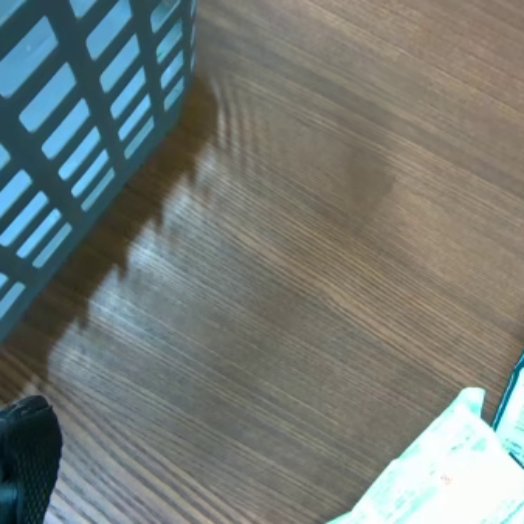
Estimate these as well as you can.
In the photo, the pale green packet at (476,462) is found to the right of the gripper.
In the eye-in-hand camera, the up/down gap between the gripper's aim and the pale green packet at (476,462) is 159 mm down.
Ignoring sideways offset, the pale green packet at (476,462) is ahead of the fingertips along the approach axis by 127 mm.
